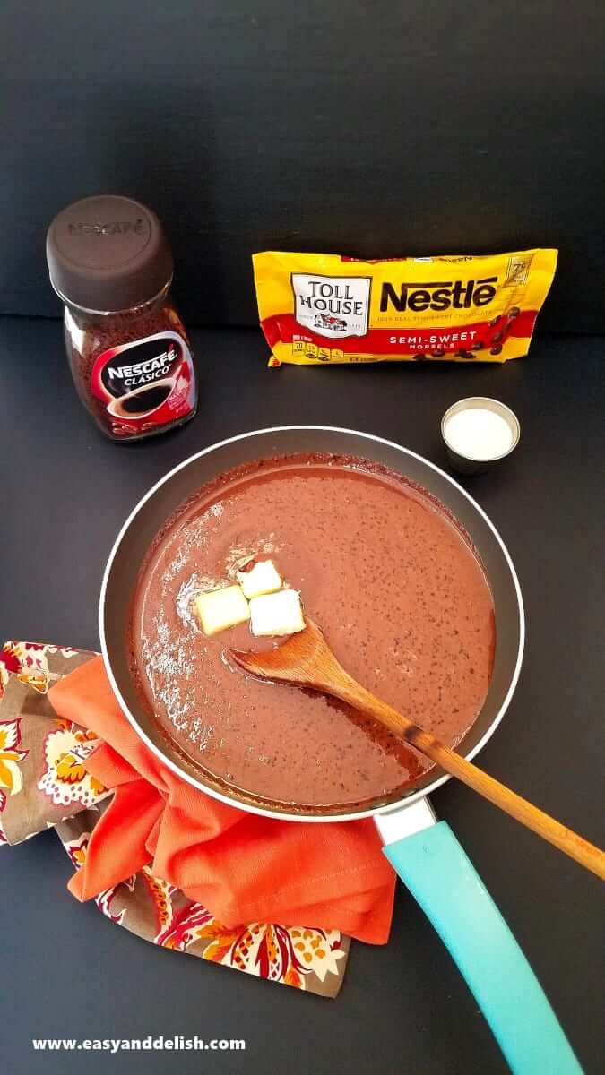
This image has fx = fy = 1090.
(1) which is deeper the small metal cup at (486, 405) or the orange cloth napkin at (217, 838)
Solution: the small metal cup
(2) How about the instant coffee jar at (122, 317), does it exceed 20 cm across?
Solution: nope
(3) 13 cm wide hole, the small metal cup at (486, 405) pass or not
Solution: yep
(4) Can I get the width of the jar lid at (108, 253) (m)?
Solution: 0.079 m
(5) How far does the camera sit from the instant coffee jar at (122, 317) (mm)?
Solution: 715 mm
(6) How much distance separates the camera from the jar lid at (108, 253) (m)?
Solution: 0.671 m
